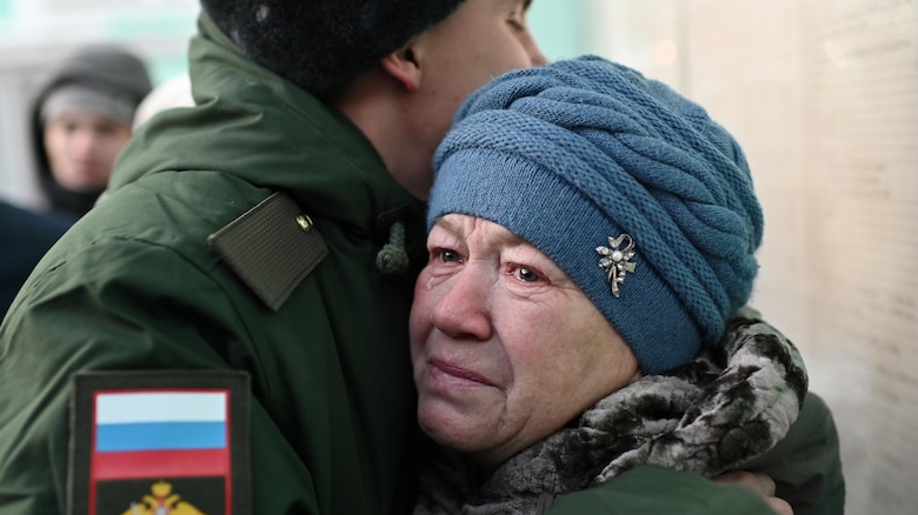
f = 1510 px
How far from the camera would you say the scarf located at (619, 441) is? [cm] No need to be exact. 95 cm
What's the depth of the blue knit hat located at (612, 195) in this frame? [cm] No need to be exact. 95 cm
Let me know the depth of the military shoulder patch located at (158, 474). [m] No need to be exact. 0.84 m
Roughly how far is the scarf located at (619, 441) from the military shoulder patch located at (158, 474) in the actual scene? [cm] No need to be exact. 29 cm
